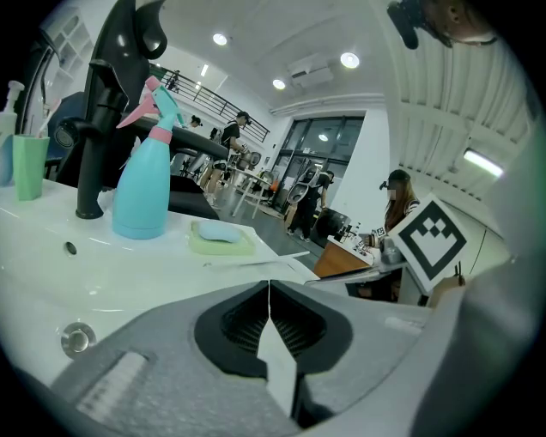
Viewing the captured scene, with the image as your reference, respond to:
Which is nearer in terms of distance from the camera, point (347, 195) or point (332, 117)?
point (347, 195)

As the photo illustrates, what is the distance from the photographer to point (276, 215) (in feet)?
12.511

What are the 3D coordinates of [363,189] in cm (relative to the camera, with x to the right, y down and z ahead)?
(235.2, -75.4, 294.1)

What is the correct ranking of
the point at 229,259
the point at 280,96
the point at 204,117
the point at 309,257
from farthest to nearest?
the point at 280,96 → the point at 204,117 → the point at 309,257 → the point at 229,259

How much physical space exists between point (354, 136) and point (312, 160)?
5.383ft

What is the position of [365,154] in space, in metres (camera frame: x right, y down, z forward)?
(2.548, -1.746, 2.934)

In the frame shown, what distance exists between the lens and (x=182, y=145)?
189 mm

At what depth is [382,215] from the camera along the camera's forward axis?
2581mm

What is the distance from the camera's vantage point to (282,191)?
5140 millimetres

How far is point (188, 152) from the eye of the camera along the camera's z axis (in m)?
0.602

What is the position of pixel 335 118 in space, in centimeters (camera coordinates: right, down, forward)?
(233.2, -373.7, 384.7)

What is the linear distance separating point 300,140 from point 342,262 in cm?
526.7

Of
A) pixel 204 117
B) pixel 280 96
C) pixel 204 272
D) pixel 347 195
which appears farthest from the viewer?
pixel 280 96

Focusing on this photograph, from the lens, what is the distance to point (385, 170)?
2.565 metres

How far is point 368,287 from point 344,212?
3.624m

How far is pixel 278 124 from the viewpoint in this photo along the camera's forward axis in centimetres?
529.7

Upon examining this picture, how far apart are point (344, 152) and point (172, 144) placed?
4.675m

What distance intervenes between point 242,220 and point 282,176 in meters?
3.629

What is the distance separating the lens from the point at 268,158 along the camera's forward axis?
17.973 feet

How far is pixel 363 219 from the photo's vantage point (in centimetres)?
288.1

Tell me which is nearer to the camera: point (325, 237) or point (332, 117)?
point (325, 237)

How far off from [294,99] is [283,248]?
6015 mm

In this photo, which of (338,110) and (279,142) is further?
(279,142)
